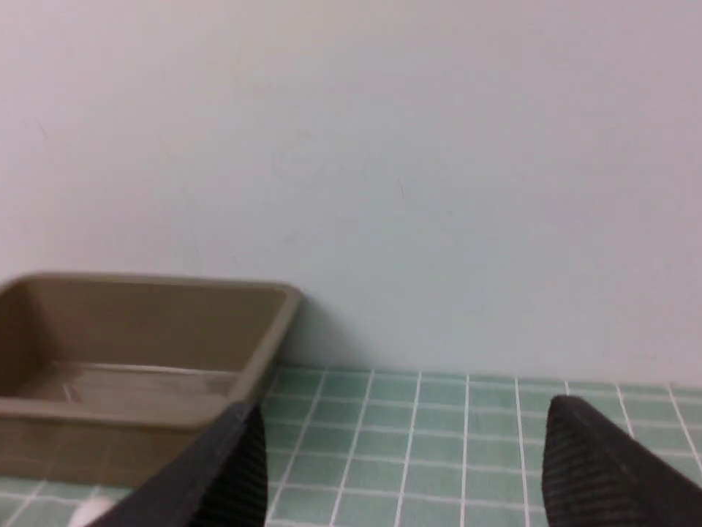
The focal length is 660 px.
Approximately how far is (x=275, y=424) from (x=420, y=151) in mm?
276

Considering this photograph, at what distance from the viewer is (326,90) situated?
57.2 cm

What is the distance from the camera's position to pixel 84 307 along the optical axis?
0.682 m

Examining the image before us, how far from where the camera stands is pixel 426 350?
0.660 meters

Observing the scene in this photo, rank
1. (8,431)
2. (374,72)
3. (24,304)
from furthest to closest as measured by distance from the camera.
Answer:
(24,304)
(374,72)
(8,431)

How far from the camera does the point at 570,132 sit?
54.9 cm

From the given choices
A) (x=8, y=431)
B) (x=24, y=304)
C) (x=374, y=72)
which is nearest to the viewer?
(x=8, y=431)

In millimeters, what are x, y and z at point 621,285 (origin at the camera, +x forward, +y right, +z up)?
(597, 247, -20)

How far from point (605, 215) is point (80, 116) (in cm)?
48.0

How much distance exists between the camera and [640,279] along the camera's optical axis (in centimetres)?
59.2

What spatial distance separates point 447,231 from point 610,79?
0.185m

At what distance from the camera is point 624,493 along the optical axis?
8.2 cm

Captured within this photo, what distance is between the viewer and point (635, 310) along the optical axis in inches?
23.81

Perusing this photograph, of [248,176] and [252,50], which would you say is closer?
[252,50]

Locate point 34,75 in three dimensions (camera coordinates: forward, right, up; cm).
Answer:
(61.3, -28.1, 16.8)

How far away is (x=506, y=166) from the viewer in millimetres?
571

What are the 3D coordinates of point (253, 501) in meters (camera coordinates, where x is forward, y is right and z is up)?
(0.106, -0.015, -0.038)

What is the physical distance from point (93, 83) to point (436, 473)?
0.448m

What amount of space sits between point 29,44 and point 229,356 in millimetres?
333

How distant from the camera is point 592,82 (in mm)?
530

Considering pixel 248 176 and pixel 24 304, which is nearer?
pixel 248 176

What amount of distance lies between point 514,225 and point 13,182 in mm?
480

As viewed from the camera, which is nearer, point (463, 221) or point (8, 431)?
point (8, 431)
